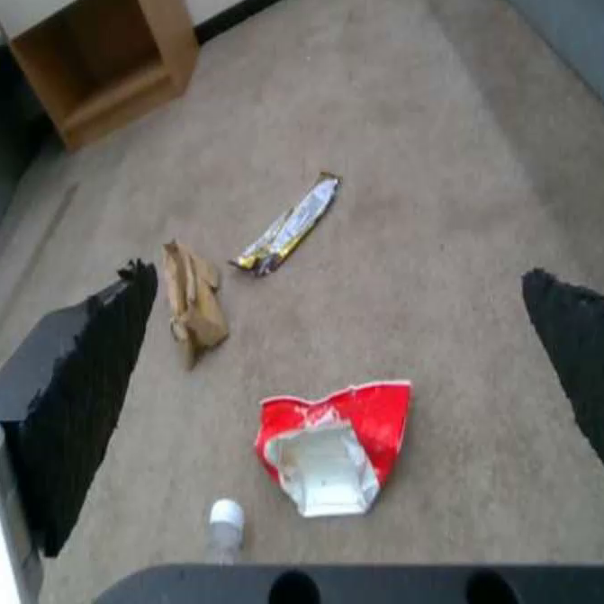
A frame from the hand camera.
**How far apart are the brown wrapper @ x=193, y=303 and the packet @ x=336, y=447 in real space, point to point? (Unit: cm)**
Around 29.4 centimetres.

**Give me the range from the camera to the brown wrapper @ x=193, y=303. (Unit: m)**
Around 0.603 metres.

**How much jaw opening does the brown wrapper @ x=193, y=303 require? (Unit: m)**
Around 0.070 metres.

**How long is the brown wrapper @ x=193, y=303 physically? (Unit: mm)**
Around 153 millimetres.

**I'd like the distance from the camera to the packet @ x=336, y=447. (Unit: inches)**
Around 15.3 inches.

